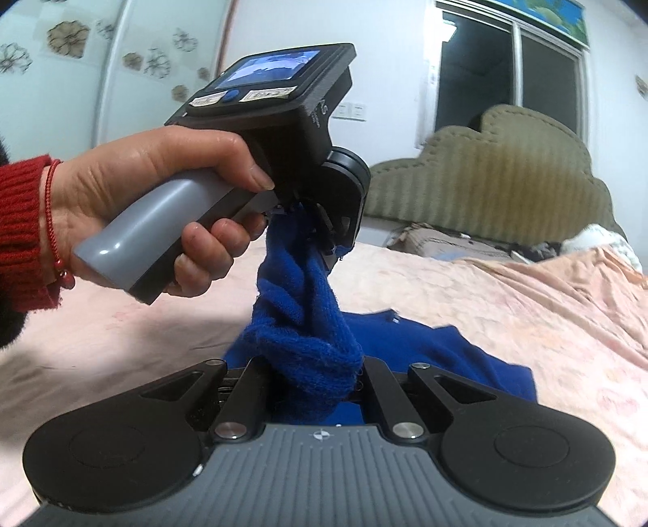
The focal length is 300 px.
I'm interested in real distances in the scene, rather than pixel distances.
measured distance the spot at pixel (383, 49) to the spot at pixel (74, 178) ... 1.78 meters
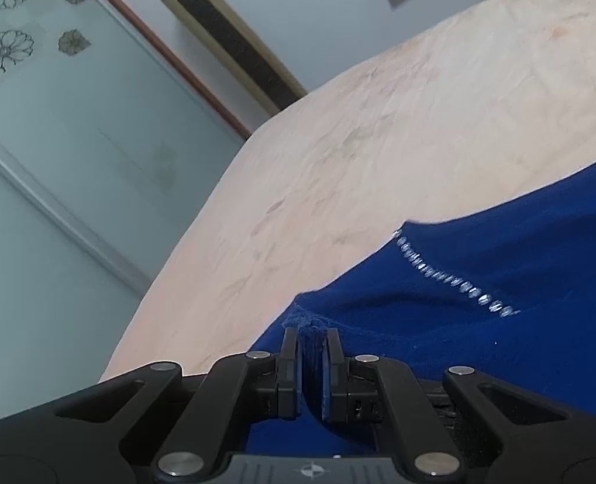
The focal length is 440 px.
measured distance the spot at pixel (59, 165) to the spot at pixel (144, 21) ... 0.74 meters
